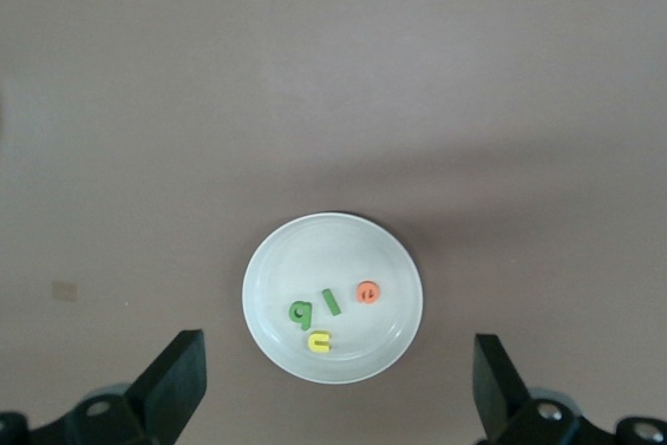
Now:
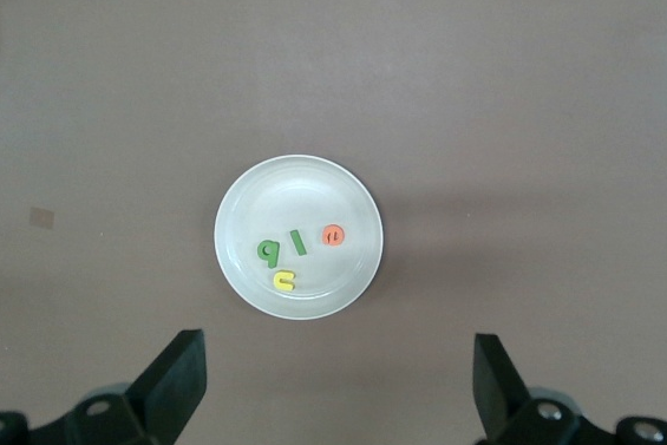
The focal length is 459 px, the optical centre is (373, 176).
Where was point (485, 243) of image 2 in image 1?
[533, 290]
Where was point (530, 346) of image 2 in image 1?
[588, 395]
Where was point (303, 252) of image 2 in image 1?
[338, 311]
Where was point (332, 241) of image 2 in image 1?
[367, 298]
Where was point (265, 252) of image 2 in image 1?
[297, 313]
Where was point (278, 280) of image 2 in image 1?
[312, 342]
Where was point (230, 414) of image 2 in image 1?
out of view
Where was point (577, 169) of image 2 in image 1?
[631, 204]
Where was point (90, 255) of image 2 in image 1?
[116, 326]
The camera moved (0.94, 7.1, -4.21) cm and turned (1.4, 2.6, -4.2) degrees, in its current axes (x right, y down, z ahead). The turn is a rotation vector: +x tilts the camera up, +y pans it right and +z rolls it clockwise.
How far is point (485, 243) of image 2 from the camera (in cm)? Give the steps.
Match in image 1: (533, 290)
Lens distortion: small
Without the rotation = (533, 290) rotated by (-1.4, -2.6, 4.2) degrees = (502, 311)
Shift in y = 311 - 243 = 68 px
Pixels from centre = 311 - 176 = 135 px
Depth = (focal length * move down - pixels from centre * move ahead) / shift = (459 * 7.1 - 135 * (-4.21)) / 68 = (3258.9 - (-568.35)) / 68 = 3827.25 / 68 = 56.3 cm
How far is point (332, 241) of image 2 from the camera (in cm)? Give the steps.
Match in image 1: (367, 298)
Lens distortion: small
Without the rotation = (367, 298) rotated by (-1.4, -2.6, 4.2) degrees = (337, 309)
Shift in y = 309 - 241 = 68 px
Pixels from centre = 309 - 176 = 133 px
Depth = (focal length * move down - pixels from centre * move ahead) / shift = (459 * 7.1 - 133 * (-4.21)) / 68 = (3258.9 - (-559.93)) / 68 = 3818.83 / 68 = 56.2 cm
